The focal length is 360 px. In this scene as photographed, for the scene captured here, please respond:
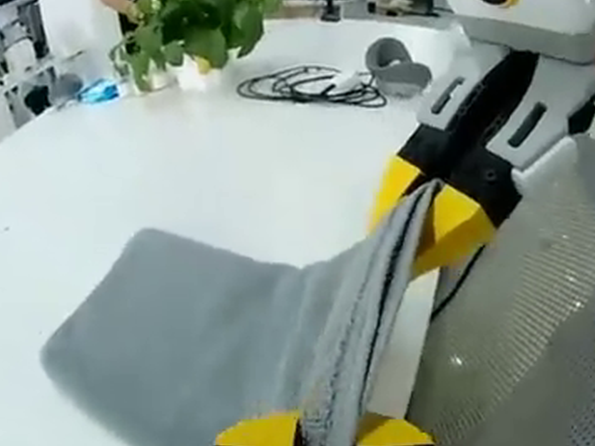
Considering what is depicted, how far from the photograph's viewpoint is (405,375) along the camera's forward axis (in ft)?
0.783

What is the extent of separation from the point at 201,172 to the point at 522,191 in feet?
1.379

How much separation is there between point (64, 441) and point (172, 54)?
0.684 metres

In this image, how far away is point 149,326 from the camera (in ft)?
0.927

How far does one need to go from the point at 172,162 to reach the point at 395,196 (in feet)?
1.389

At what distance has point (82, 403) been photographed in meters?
0.227

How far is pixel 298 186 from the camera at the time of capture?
0.432m

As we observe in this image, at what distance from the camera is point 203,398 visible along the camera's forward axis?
22.7cm

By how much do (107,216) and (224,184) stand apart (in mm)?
163

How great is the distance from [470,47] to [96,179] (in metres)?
0.534

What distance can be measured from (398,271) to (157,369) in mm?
213

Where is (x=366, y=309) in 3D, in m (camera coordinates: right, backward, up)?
(0.022, -0.110, -0.028)

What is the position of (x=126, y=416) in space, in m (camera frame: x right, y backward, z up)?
(-0.136, -0.219, -0.143)

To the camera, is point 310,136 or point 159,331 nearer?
point 159,331

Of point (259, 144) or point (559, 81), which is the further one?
point (259, 144)

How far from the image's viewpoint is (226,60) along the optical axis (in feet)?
2.180

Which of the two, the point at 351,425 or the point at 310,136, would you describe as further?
the point at 310,136

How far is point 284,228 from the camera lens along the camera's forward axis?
37.4 cm

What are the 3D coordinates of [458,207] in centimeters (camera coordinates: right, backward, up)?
(6.5, -13.3, 0.7)

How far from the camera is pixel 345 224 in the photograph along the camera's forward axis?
14.66 inches

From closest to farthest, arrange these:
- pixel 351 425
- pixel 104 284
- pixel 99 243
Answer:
1. pixel 351 425
2. pixel 104 284
3. pixel 99 243

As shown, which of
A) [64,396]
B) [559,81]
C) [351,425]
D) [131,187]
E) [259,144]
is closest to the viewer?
[351,425]

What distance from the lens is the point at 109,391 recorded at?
235mm
